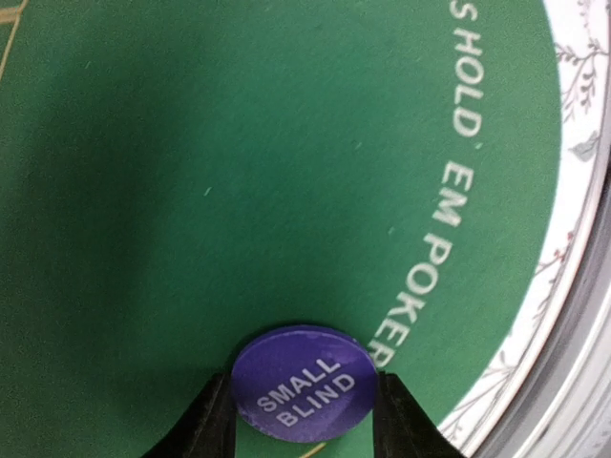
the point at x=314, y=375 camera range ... 0.088 m
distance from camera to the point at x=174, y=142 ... 0.085 m
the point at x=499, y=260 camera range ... 0.099 m
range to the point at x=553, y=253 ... 0.104 m
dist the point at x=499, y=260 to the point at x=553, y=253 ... 0.032 m
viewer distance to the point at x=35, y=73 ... 0.076 m
